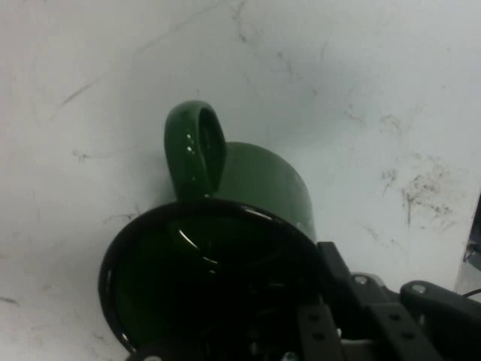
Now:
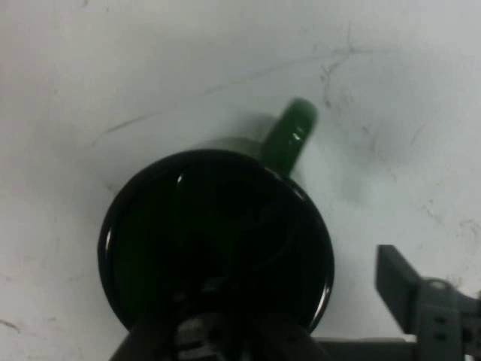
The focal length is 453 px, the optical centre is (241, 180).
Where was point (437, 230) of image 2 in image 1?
[361, 131]
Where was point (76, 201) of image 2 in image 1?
[48, 171]
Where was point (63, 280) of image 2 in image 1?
[50, 247]
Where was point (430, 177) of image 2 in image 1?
[344, 85]
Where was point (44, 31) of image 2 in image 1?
out of view
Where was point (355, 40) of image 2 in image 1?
out of view
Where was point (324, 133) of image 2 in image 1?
[246, 65]
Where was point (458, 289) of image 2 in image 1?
[394, 181]
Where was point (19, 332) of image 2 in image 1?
[19, 305]
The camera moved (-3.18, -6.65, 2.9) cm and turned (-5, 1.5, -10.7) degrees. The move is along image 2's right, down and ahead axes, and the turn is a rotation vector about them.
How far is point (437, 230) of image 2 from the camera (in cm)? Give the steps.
In image 1: (361, 131)
Lens distortion: small
Corrected for the turn = (361, 131) rotated by (5, -1.5, 10.7) degrees = (360, 114)
Parallax in y = 114 − 230 = -116 px
Pixels from centre = 114 − 180 = -66 px
Depth = (focal length × move down − pixels from centre × move ahead) / parallax = (453 × (-6.65) − (-66) × 2.9) / (-116) = (-3012.45 − (-191.4)) / (-116) = -2821.05 / (-116) = 24.3 cm
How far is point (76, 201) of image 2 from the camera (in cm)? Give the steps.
In image 1: (48, 171)
Lens distortion: small
Corrected for the turn = (48, 171) rotated by (5, -1.5, 10.7) degrees = (41, 94)
Parallax in y = 94 − 201 = -107 px
Pixels from centre = 94 − 180 = -86 px
Depth = (focal length × move down − pixels from centre × move ahead) / parallax = (453 × (-6.65) − (-86) × 2.9) / (-107) = (-3012.45 − (-249.4)) / (-107) = -2763.05 / (-107) = 25.8 cm
